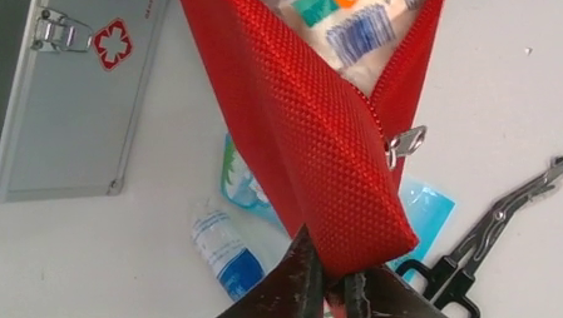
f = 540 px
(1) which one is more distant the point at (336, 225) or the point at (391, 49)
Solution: The point at (391, 49)
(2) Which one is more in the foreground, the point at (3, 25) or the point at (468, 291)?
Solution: The point at (468, 291)
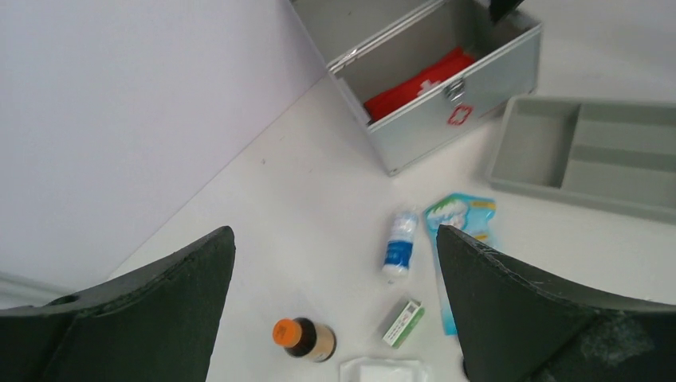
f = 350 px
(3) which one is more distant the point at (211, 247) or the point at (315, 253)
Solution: The point at (315, 253)
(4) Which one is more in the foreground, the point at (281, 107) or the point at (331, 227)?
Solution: The point at (331, 227)
